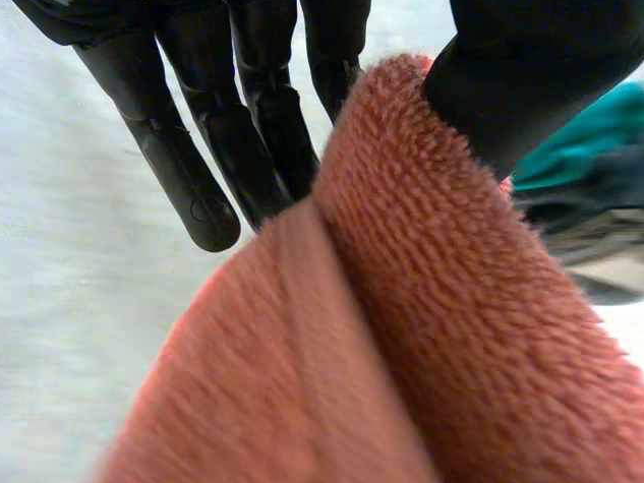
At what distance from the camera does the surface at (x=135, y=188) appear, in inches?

23 inches.

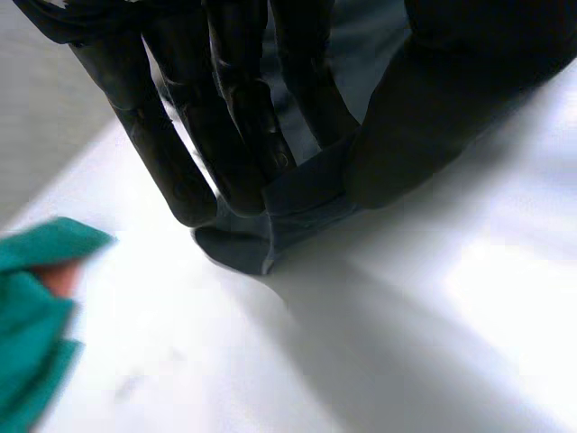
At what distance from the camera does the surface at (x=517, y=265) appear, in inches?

8 inches.

